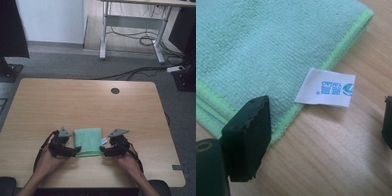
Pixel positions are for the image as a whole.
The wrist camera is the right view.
From the viewpoint of this photo, the point at (339, 142) is 4.0 in away.
Comparing how far the point at (242, 127) and the point at (381, 185) are from the camera, the nearer is the point at (242, 127).
In camera coordinates, the point at (344, 82) has a depth of 4.2 in.
